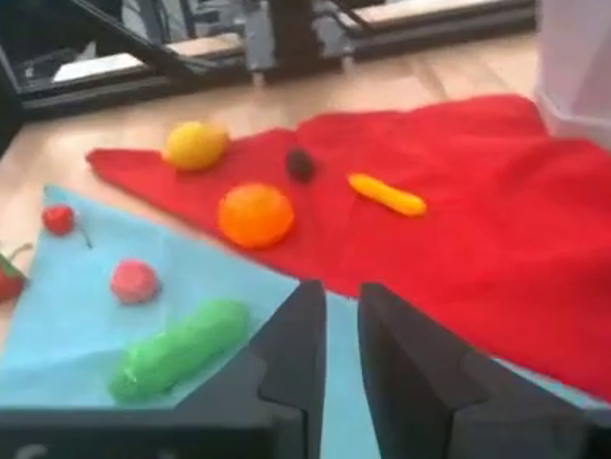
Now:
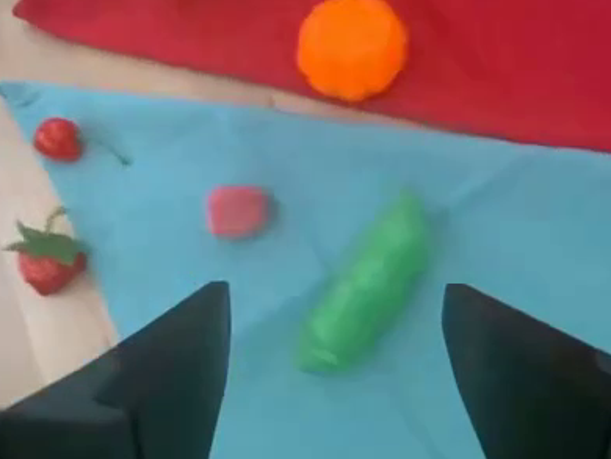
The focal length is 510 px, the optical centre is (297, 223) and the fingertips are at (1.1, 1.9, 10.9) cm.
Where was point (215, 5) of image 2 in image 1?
[200, 185]
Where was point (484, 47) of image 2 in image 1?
[336, 243]
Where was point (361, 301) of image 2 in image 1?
[171, 342]
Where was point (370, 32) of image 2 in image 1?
[263, 206]
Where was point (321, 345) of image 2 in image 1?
[129, 364]
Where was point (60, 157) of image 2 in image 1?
[52, 229]
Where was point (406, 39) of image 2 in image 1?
[289, 223]
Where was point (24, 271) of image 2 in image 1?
out of view
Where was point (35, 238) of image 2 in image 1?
[0, 258]
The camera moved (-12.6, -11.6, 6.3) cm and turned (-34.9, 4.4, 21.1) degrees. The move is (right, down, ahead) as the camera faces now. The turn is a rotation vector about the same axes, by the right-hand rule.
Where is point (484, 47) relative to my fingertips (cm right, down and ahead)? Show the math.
Match in image 1: (336, 243)
Lens distortion: small
With the camera's turn undone = (336, 243) rotated by (34.9, -4.4, -21.1) degrees = (240, -107)
Parallax in x = 240 - 484 = -244 px
Pixels from centre = 240 - 297 = -57 px
Depth = (focal length × move right - pixels from centre × move ahead) / parallax = (510 × (-12.6) - (-57) × 6.3) / (-244) = (-6426 - (-359.1)) / (-244) = -6066.9 / (-244) = 24.9 cm
Right of the camera = (x - centre x) × depth / focal length = (484 - 297) × 24.9 / 510 = 9.1 cm
Down from the camera = (y - centre y) × depth / focal length = (47 - 223) × 24.9 / 510 = -8.6 cm
Offset = (right, down, depth) - fingertips = (9.1, -8.6, 24.9) - (1.1, 1.9, 10.9) = (8.0, -10.5, 14.0) cm
Between the fingers? no
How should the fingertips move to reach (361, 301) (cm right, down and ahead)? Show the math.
Match in image 1: (171, 342)
Lens distortion: small
With the camera's turn undone = (171, 342) rotated by (34.9, -4.4, -21.1) degrees = (120, 75)
Parallax in x = 120 - 361 = -241 px
Pixels from centre = 120 - 297 = -177 px
Depth = (focal length × move right - pixels from centre × move ahead) / parallax = (510 × (-12.6) - (-177) × 6.3) / (-241) = (-6426 - (-1115.1)) / (-241) = -5310.9 / (-241) = 22.0 cm
Right of the camera = (x - centre x) × depth / focal length = (361 - 297) × 22.0 / 510 = 2.8 cm
Down from the camera = (y - centre y) × depth / focal length = (301 - 223) × 22.0 / 510 = 3.4 cm
Offset = (right, down, depth) - fingertips = (2.8, 3.4, 22.0) - (1.1, 1.9, 10.9) = (1.7, 1.5, 11.1) cm
Between the fingers? no
